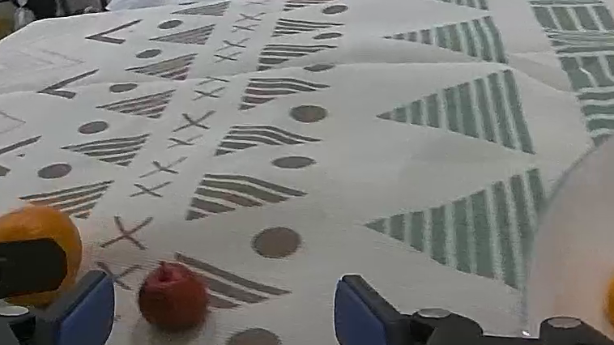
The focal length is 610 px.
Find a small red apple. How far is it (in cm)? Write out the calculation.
Pixel: (171, 297)
Edge pixels: (138, 292), (206, 301)
Span in pixels = sqrt((206 - 138)^2 + (301 - 292)^2) = 69 px
Physical span ≈ 2.5 cm
Distance = focal length * physical span / span in pixels = 610 * 2.5 / 69 = 22.1 cm
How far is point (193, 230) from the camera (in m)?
0.249
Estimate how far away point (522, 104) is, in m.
0.277
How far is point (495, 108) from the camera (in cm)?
27.9
